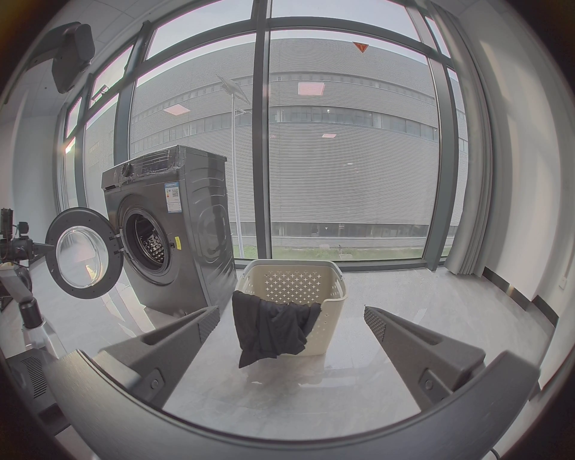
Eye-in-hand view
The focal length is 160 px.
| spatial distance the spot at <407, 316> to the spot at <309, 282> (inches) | 25 |
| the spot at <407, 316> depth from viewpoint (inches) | 27 |
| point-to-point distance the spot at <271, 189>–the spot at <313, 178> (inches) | 12 |
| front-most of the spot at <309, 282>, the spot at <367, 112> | spot at <309, 282> |
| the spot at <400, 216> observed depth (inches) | 43 |
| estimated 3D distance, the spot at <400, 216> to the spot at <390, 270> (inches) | 18 |
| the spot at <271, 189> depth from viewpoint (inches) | 42 |
